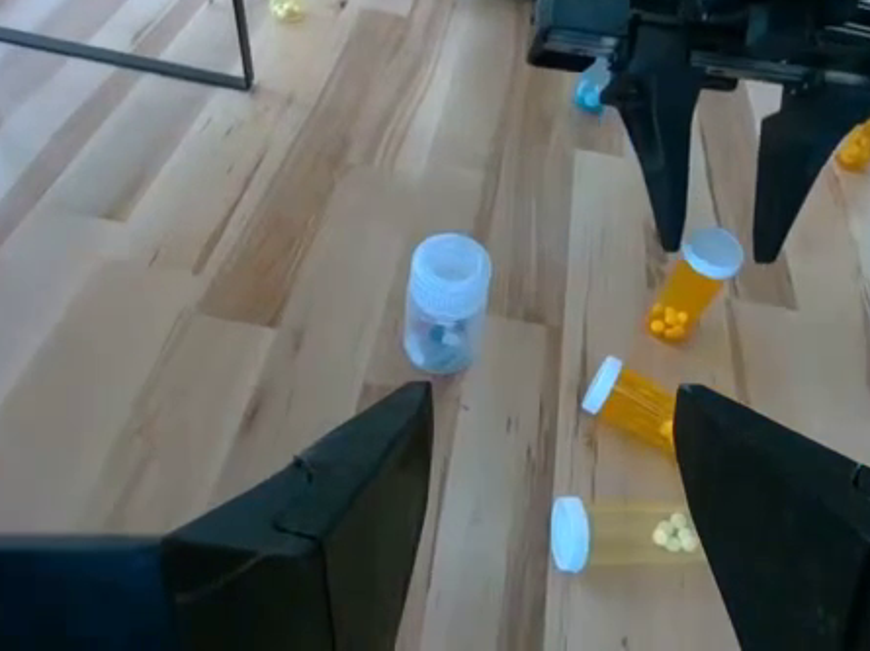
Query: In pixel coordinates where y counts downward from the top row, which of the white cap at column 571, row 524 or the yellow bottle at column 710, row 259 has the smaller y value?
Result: the yellow bottle
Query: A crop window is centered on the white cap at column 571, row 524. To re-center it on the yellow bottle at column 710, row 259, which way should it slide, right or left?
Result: right
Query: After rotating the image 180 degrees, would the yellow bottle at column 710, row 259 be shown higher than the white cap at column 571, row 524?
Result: no
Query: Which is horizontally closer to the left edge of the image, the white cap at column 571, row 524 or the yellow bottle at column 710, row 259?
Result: the white cap
